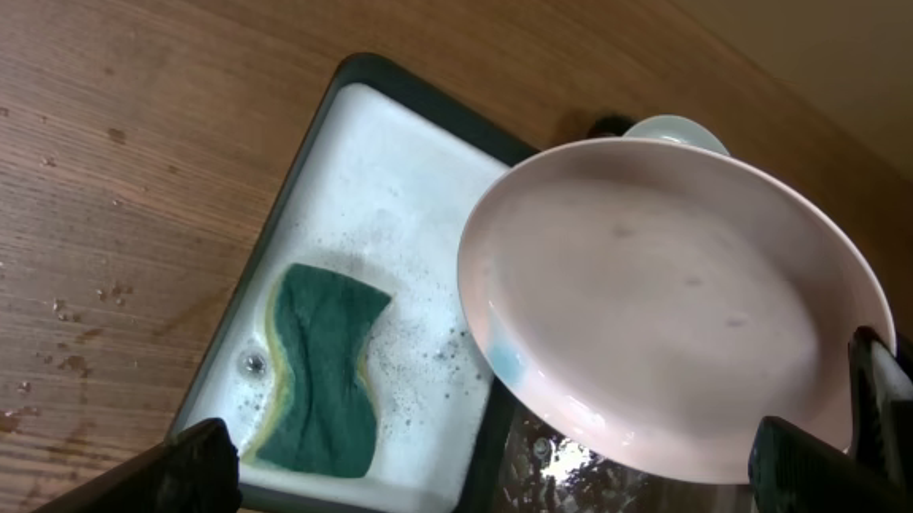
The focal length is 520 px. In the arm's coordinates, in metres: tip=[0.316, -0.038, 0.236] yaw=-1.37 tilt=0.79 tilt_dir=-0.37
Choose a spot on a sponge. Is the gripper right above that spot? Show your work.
Sponge: at (324, 366)
Going straight down, the gripper lands at: (301, 385)
Gap right in the image ≈ 0.011 m
Gap up in the image ≈ 0.011 m
Image right, in the arm's axes = (cos(yaw), sin(yaw)) = (cos(-1.37), sin(-1.37)) = (0.199, -0.980)
Image up, in the arm's axes = (-sin(yaw), cos(yaw)) = (0.980, 0.199)
Move = gap right · image right + gap up · image up = 0.011 · (0.199, -0.980) + 0.011 · (0.980, 0.199) = (0.013, -0.009) m
Target = tip + move = (0.316, -0.038) + (0.013, -0.009) = (0.329, -0.047) m
Length of the move = √(0.013² + (-0.009)²) = 0.016 m
Lined up (within 0.02 m)? 0.016 < 0.02, so yes
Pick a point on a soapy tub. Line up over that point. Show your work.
Soapy tub: at (383, 165)
Going straight down, the gripper lands at: (301, 385)
Gap right in the image ≈ 0.045 m
Gap up in the image ≈ 0.145 m
Image right, in the arm's axes = (cos(yaw), sin(yaw)) = (cos(-1.37), sin(-1.37)) = (0.199, -0.980)
Image up, in the arm's axes = (-sin(yaw), cos(yaw)) = (0.980, 0.199)
Move = gap right · image right + gap up · image up = 0.045 · (0.199, -0.980) + 0.145 · (0.980, 0.199) = (0.151, -0.015) m
Target = tip + move = (0.316, -0.038) + (0.151, -0.015) = (0.467, -0.053) m
Length of the move = √(0.151² + (-0.015)²) = 0.152 m
Lined up before moving (within 0.02 m)? 0.152 ≥ 0.02, so no
